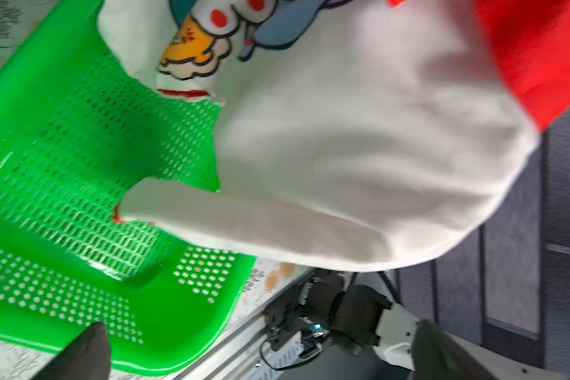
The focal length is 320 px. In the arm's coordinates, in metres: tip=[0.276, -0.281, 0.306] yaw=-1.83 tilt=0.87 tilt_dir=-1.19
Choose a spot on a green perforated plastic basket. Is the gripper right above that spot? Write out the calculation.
Green perforated plastic basket: pixel (10, 252)
Where the gripper would land: (45, 210)
Offset right in the picture ~ -0.027 m
Offset up in the picture ~ -0.030 m
Picture right, in the arm's axes = (cos(yaw), sin(yaw)) = (cos(-1.83), sin(-1.83)) = (-0.256, -0.967)
Picture up, in the arm's axes = (-sin(yaw), cos(yaw)) = (0.967, -0.256)
Move = offset right * picture right + offset up * picture up = -0.027 * (-0.256, -0.967) + (-0.030) * (0.967, -0.256) = (-0.022, 0.034) m
Goal = tip + move = (0.276, -0.281) + (-0.022, 0.034) = (0.254, -0.247) m
Length of the move = sqrt((-0.022)**2 + 0.034**2) = 0.040 m
Lined up (within 0.02 m)? 0.040 >= 0.02, so no
